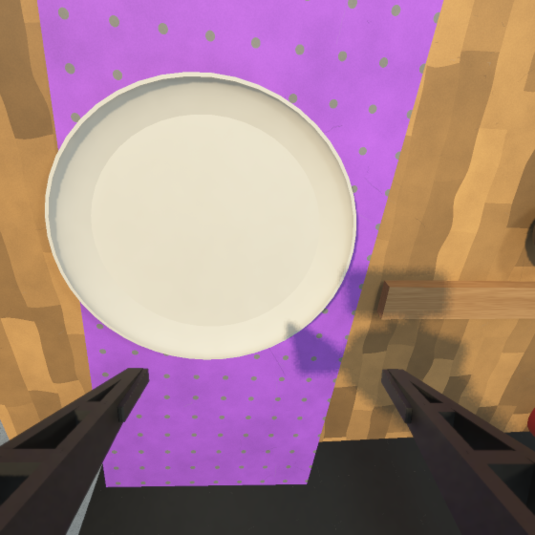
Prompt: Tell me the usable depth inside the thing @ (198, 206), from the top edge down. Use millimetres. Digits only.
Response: 15

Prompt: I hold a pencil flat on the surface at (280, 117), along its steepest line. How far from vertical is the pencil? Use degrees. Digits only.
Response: 60

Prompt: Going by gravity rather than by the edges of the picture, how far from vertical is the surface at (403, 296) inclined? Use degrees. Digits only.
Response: 90

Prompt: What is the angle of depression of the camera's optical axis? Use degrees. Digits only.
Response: 62

